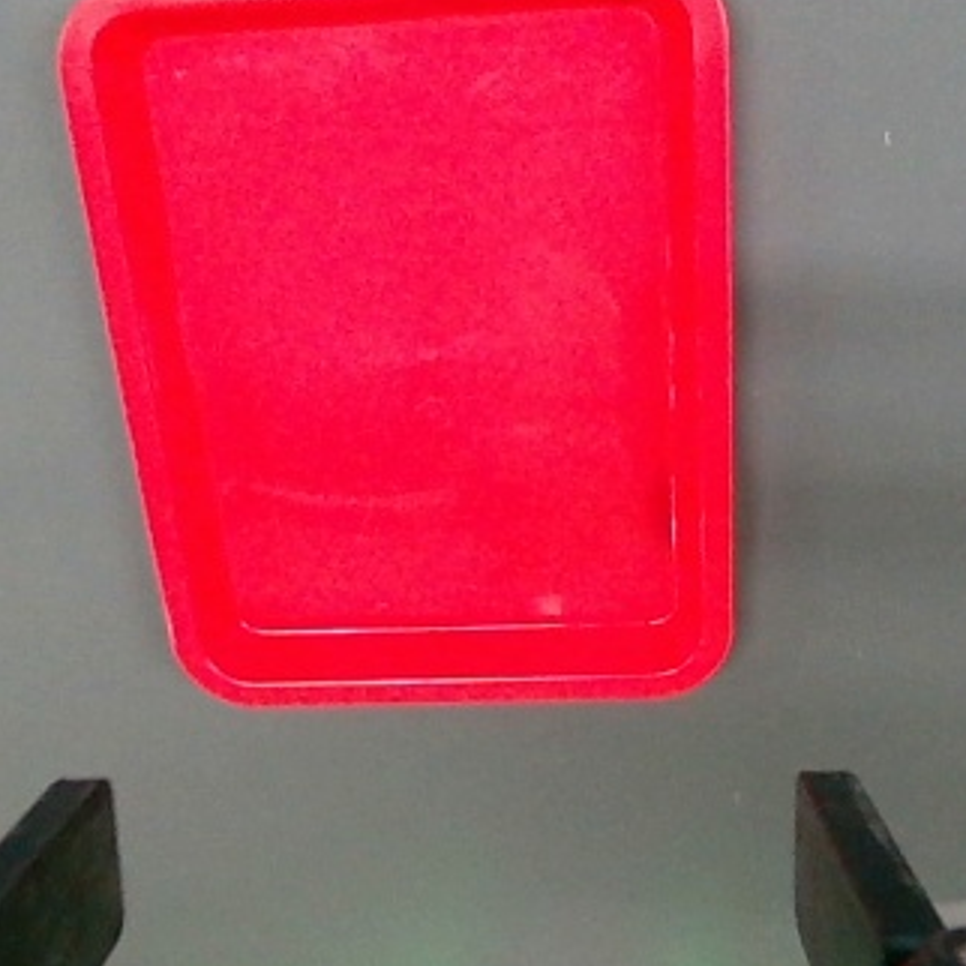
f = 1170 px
How far away from the viewer does the red tray @ (106, 280) sit? Tell me briefly.
About 492 mm.
Does the end effector need a leftward or rightward shift to align with the red tray @ (106, 280)? Tell me briefly.
Left, as far as I can tell.
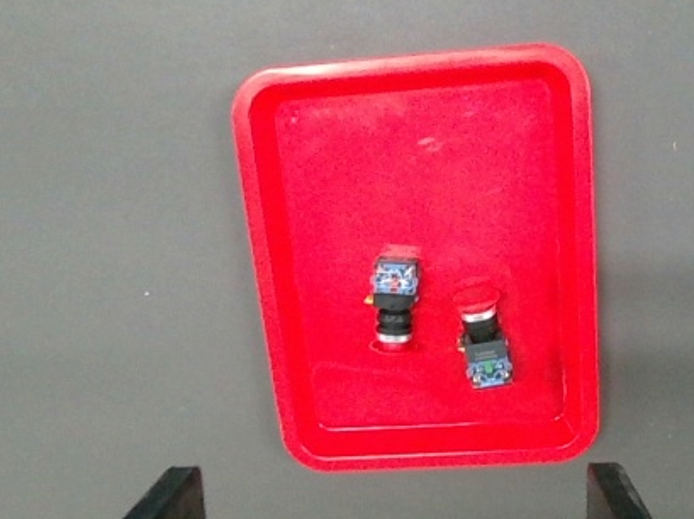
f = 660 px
How far away from the viewer does the red tray @ (318, 185) sit? Tell me briefly.
About 527 mm.
Does the end effector need a leftward or rightward shift to align with the red tray @ (318, 185)? Tell me briefly.
Left, as far as I can tell.
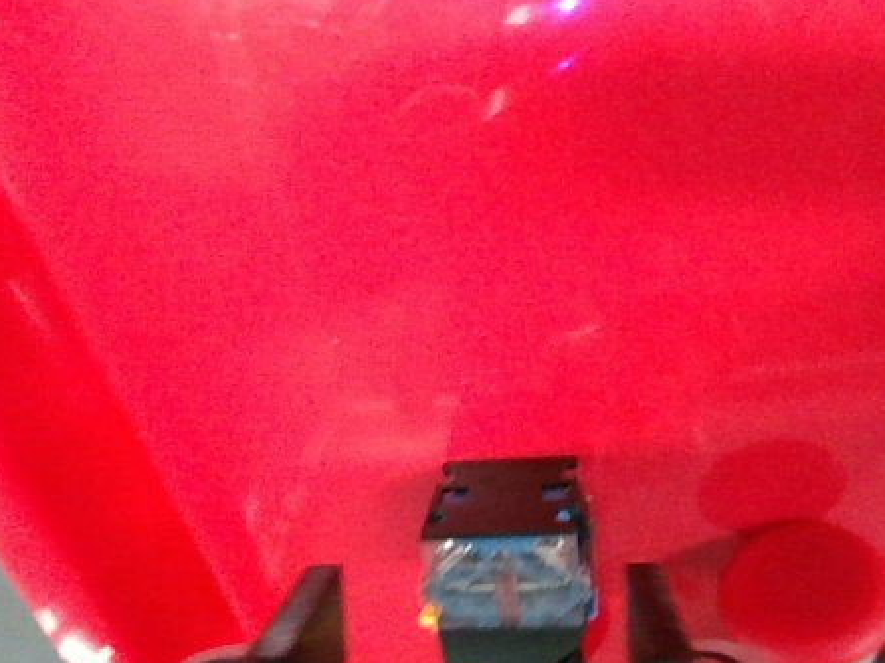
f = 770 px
How far away from the viewer does the red button @ (808, 590) sit? Tell me briefly.
About 167 mm.
Does the end effector need a leftward or rightward shift to align with the red button @ (808, 590)? Tell me briefly.
Right, as far as I can tell.
